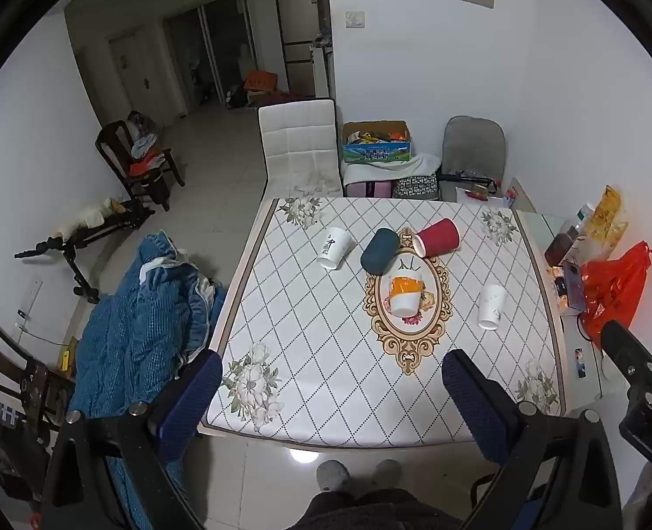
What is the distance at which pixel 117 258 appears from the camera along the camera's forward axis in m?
1.80

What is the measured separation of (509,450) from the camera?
54 millimetres

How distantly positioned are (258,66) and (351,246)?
4005 mm

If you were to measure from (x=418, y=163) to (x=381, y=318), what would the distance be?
3.214ft

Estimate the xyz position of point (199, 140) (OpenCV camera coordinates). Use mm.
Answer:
(-1663, -1648, 2998)

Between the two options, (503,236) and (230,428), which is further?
(503,236)

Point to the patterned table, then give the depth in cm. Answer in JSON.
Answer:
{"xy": [311, 395], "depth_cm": 49.3}

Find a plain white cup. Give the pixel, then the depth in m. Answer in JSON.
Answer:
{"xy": [491, 306], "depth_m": 0.515}

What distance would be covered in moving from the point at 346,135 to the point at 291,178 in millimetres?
391

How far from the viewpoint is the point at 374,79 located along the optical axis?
111.0 cm

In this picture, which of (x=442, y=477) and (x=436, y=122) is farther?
(x=436, y=122)

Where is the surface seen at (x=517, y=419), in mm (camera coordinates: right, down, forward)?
(62, 50, 60)

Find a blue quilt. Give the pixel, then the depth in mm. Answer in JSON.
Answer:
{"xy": [140, 325], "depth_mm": 849}

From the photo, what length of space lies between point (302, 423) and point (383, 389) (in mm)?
175

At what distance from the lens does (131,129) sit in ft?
8.22

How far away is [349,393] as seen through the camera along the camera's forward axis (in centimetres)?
49.0

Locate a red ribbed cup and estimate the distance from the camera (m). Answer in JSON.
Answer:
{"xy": [438, 236], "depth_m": 0.633}

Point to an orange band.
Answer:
(403, 287)

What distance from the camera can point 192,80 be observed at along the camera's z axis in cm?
365.7

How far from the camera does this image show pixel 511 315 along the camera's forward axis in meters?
0.55

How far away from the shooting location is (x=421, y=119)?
1.24 m

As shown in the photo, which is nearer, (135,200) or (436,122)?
(436,122)

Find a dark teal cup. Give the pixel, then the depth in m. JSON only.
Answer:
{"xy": [380, 251], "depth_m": 0.637}
